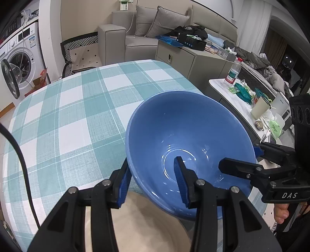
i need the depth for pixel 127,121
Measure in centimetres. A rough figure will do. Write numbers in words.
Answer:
Twenty-five centimetres.
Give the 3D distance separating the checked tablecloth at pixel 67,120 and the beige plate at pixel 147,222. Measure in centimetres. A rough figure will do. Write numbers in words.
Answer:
Twenty-six centimetres.
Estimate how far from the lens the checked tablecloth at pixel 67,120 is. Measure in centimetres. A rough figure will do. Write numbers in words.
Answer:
Twenty-two centimetres.
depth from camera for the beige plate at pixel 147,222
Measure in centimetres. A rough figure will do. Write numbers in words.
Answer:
Thirteen centimetres.
